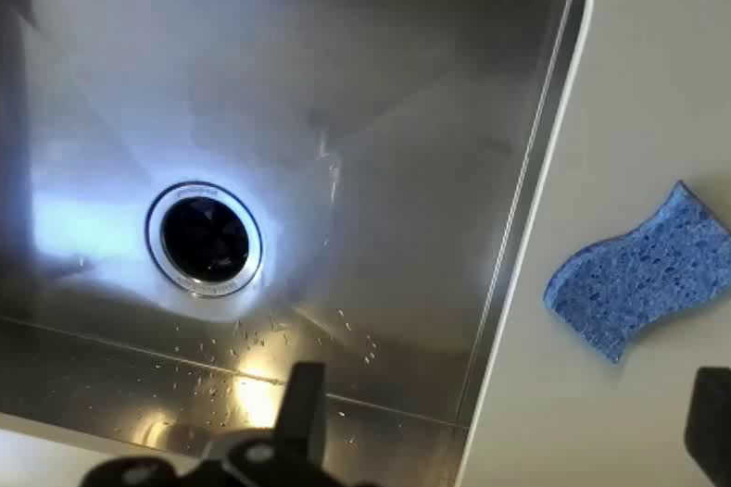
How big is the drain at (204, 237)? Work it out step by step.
Actual size ≈ 11.5 cm
Edge pixels: (204, 183), (204, 295)
Size in the image = 295 − 183 = 112 px
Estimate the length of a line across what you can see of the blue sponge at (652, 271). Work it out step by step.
Actual size ≈ 10.6 cm
Edge pixels: (573, 327), (720, 224)
Size in the image = √((720 − 573)² + (327 − 224)²) = 179 px
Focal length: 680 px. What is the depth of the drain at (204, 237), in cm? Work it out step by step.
Depth = focal length × actual size / size in the image = 680 × 11.5 / 112 = 69.8 cm
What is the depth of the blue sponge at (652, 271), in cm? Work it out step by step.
Depth = focal length × actual size / size in the image = 680 × 10.6 / 179 = 40.3 cm
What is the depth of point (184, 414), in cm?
66.3
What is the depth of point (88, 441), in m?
0.585
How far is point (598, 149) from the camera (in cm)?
40.8
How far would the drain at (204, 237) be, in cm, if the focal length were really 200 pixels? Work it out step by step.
Depth = focal length × actual size / size in the image = 200 × 11.5 / 112 = 20.5 cm
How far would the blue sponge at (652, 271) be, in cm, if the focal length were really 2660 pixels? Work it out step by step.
Depth = focal length × actual size / size in the image = 2660 × 10.6 / 179 = 157.5 cm
